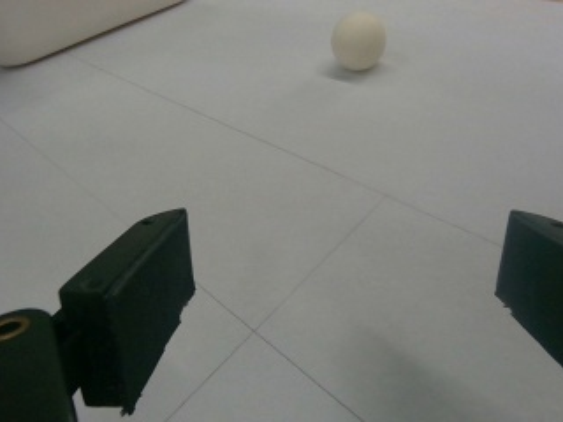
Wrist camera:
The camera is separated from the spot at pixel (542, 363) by 12.1 centimetres.
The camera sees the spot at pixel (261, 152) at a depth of 23.3 centimetres.
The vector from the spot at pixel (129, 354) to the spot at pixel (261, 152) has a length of 17.3 centimetres.
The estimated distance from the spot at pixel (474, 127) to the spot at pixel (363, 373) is 16.2 centimetres.
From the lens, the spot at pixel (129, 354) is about 7.2 centimetres away.
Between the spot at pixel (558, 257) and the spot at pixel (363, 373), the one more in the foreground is the spot at pixel (558, 257).
